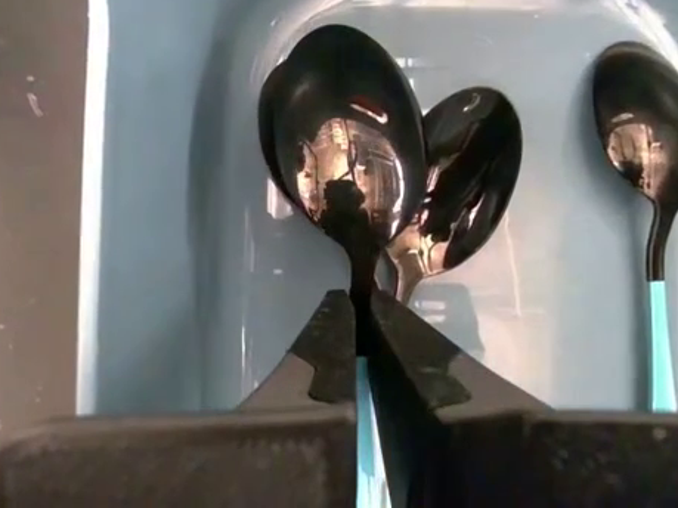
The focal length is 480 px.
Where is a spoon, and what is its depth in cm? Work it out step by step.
Position in the image: (471, 123)
Edge pixels: (436, 273), (487, 88)
Span in the image = √((487 - 436)² + (273 - 88)²) = 192 px
True span ≈ 5.1 cm
Depth = focal length · true span / span in the image = 480 · 5.1 / 192 = 12.8 cm
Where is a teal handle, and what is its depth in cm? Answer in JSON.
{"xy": [661, 353], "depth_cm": 14.1}
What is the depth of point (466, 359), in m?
0.072
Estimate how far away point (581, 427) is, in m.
0.036
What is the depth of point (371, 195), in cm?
10.9
